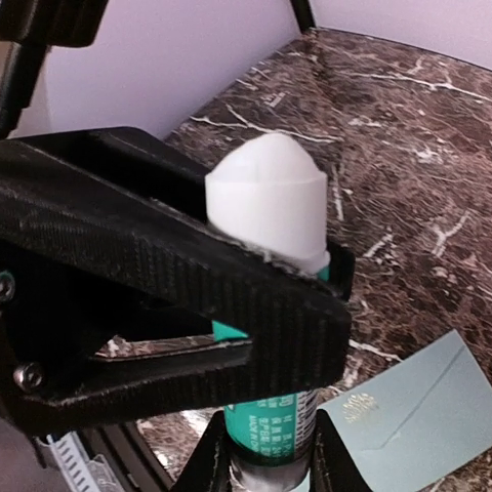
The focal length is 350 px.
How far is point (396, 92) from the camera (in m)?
0.47
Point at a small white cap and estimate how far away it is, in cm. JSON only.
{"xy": [264, 192], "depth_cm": 5.5}
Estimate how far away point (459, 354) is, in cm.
27.0
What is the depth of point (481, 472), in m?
0.21
